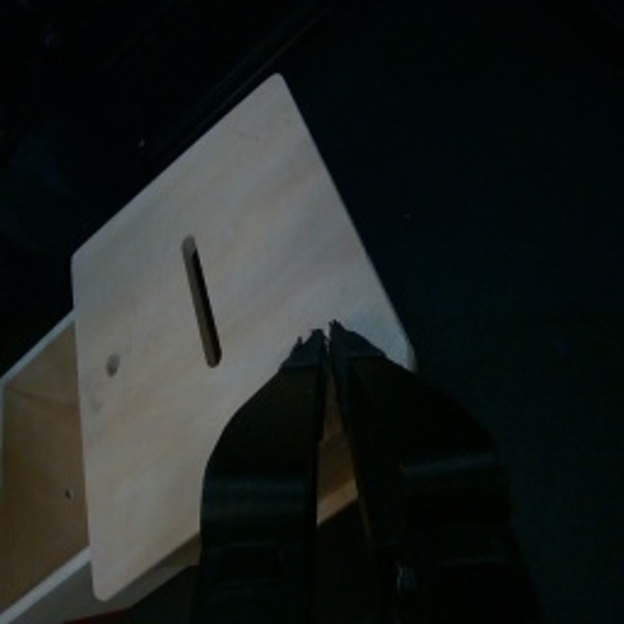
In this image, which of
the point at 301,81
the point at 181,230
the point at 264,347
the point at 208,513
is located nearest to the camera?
the point at 208,513

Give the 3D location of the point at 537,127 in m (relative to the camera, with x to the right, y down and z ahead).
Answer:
(0.141, -0.091, 0.238)

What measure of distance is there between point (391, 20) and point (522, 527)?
11.25 inches

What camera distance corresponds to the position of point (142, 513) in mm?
152

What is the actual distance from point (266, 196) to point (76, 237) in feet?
0.863

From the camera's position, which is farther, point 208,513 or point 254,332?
point 254,332

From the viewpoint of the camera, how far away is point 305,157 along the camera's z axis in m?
0.174

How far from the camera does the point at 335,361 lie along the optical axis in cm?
12.9

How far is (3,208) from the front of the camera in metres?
0.327

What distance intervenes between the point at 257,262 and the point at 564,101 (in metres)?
0.211

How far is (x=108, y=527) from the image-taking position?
156mm

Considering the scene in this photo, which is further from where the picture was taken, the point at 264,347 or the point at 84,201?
the point at 84,201

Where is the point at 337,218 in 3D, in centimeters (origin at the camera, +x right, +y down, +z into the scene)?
(1.0, -3.2, 15.9)

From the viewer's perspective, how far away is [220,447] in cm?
7.9

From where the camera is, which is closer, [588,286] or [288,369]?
[288,369]

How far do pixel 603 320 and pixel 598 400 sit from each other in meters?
0.032

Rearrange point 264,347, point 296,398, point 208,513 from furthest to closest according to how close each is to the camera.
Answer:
point 264,347 > point 296,398 > point 208,513

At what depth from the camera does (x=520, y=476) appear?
193 millimetres

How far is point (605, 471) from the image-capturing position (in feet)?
0.595

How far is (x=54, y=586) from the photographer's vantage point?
0.566 feet

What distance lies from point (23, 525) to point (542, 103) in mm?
363

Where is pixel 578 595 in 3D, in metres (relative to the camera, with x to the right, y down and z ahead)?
(0.121, 0.094, 0.173)

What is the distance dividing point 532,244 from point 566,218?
0.070 ft
